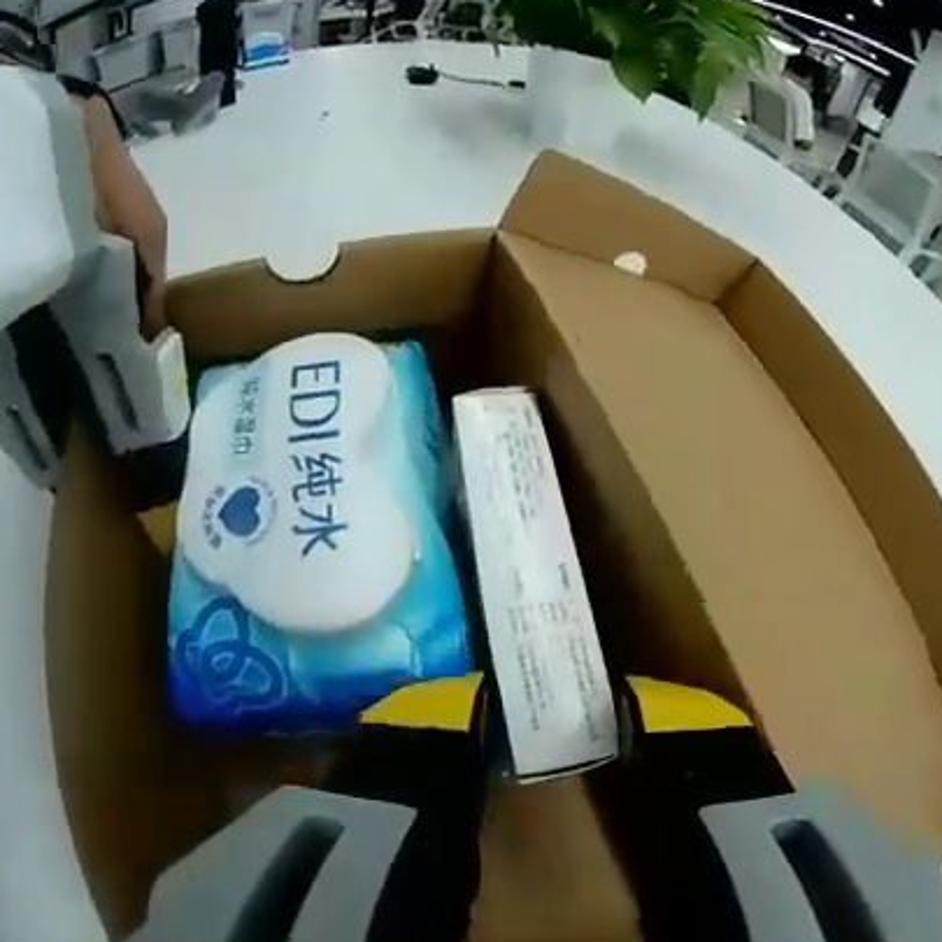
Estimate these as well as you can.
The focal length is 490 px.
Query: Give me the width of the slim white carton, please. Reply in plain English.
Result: The true width of the slim white carton is 2.6 cm.
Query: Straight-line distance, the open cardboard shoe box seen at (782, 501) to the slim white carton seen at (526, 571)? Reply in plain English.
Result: The straight-line distance between the open cardboard shoe box and the slim white carton is 9.4 cm.
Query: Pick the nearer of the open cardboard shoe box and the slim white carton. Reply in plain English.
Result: Of the two, the open cardboard shoe box and the slim white carton, the one nearest the camera is the slim white carton.
